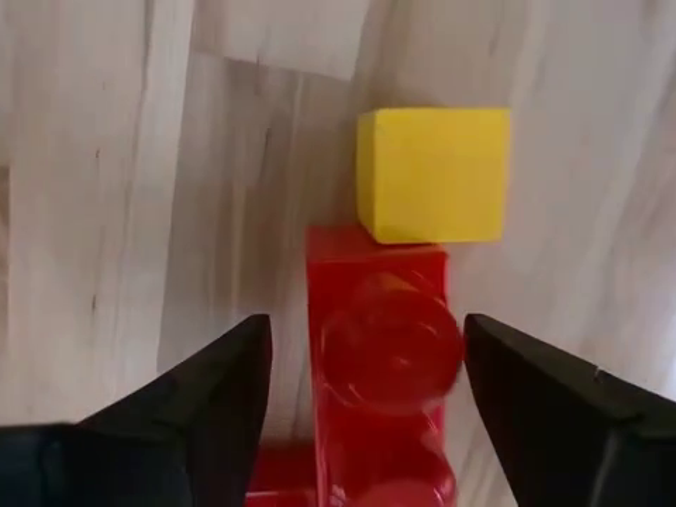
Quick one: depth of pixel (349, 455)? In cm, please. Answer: 9.2 centimetres.
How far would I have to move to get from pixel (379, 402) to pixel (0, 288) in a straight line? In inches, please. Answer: Just about 4.6 inches.
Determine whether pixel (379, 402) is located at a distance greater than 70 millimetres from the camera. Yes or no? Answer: Yes.
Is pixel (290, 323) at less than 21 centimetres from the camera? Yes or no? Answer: Yes.
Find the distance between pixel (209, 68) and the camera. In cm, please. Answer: About 12.1 centimetres from the camera.
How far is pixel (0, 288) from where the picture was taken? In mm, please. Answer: 130 millimetres.
